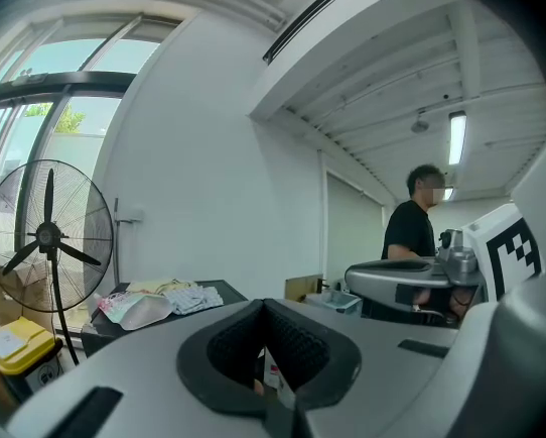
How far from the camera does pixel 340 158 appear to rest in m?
2.382

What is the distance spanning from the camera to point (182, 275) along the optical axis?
3.052 feet

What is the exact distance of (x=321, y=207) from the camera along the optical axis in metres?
1.977

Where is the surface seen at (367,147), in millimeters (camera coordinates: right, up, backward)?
(1578, 1190, -2247)

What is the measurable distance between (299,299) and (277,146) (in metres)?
1.698

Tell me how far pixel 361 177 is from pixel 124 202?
11.987 feet

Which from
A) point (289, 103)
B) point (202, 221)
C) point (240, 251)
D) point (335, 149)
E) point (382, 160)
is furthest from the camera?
point (382, 160)

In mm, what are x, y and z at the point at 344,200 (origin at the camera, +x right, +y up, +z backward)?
(1286, 344, -2655)

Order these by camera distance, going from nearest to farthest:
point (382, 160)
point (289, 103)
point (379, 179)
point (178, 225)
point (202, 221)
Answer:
point (178, 225) < point (202, 221) < point (289, 103) < point (382, 160) < point (379, 179)

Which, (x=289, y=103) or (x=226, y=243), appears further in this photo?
(x=289, y=103)

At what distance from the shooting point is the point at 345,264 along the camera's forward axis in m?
2.538

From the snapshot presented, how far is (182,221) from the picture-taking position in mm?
964

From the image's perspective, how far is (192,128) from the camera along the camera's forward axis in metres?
1.033

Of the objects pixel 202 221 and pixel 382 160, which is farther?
pixel 382 160

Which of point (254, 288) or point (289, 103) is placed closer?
point (254, 288)

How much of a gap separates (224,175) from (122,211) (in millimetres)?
792

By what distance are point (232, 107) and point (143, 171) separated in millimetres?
997

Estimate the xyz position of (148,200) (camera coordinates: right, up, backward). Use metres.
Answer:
(-0.825, 0.136, -0.828)

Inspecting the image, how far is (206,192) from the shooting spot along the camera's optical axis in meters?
1.083

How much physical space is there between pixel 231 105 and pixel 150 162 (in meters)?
0.931

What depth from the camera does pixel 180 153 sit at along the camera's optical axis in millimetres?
974

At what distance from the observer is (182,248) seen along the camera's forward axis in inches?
37.42

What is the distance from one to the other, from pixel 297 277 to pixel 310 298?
10.69 inches
